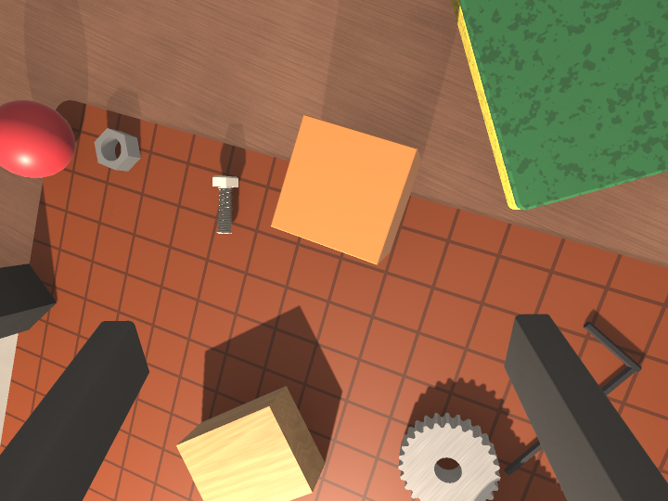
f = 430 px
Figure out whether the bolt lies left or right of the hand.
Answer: For the bolt, it's left.
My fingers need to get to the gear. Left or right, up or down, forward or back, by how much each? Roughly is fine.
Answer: Shift 59 millimeters right, 111 millimeters down and 56 millimeters forward.
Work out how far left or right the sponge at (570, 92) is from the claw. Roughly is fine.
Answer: Close to 90 millimeters right.
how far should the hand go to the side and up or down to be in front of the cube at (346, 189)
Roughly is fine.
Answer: 6 millimeters right and 7 millimeters up, then it's aligned.
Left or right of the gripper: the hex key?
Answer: My answer: right.
